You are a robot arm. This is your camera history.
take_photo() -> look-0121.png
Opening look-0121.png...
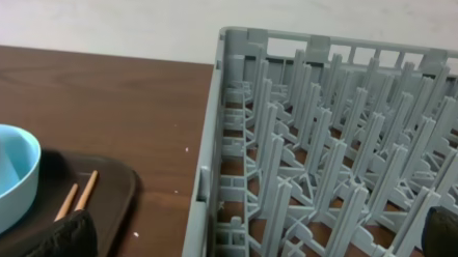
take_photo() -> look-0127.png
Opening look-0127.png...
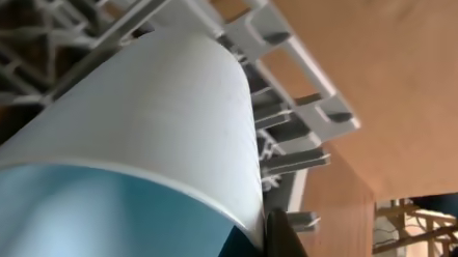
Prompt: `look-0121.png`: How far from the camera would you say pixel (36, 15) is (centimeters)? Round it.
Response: 57 cm

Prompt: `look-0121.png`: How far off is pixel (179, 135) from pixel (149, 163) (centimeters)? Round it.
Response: 6 cm

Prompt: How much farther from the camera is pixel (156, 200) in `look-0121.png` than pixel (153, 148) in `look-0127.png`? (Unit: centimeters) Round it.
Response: 25 cm

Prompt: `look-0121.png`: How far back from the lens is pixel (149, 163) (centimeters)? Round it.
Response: 37 cm

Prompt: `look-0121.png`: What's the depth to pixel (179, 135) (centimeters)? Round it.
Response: 42 cm

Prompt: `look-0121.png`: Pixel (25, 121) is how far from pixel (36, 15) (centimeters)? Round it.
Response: 25 cm

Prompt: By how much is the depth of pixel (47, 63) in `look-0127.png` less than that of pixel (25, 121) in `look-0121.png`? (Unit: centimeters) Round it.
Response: 22 cm

